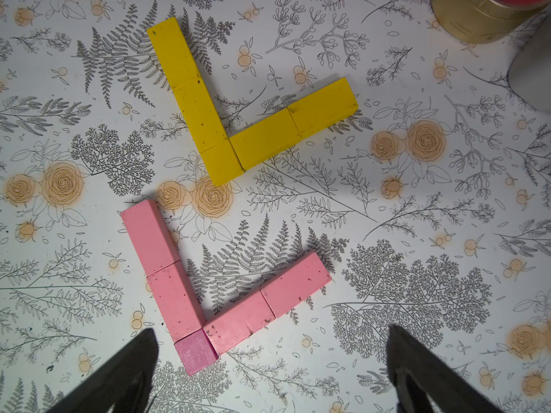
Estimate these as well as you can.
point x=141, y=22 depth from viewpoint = 23 centimetres.
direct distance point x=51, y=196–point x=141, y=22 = 19 centimetres.
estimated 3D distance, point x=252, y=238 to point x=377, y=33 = 23 centimetres.
